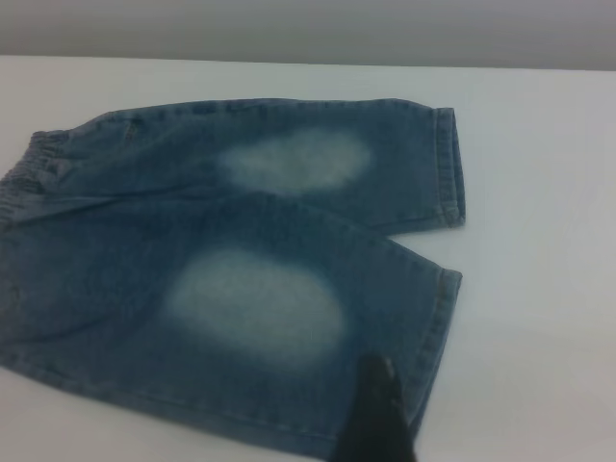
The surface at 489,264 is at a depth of 20.5 in.
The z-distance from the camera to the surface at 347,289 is 20.4 in.
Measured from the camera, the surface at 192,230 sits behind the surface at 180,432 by 5.0 in.
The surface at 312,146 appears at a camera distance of 25.3 in.
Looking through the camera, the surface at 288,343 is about 19.3 in away.
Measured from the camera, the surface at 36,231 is 24.0 in away.
